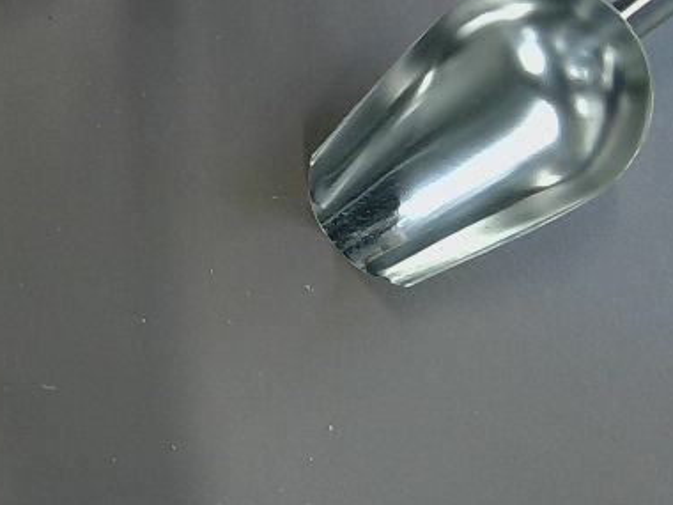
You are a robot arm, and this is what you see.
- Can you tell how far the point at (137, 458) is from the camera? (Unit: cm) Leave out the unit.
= 36.5
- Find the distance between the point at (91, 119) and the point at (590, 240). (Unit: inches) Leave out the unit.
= 9.1
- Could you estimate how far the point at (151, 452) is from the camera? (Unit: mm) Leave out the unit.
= 365
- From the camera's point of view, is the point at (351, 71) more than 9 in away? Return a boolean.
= True
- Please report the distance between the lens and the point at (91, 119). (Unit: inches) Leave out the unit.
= 14.2
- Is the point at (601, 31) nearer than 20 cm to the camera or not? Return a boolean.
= False
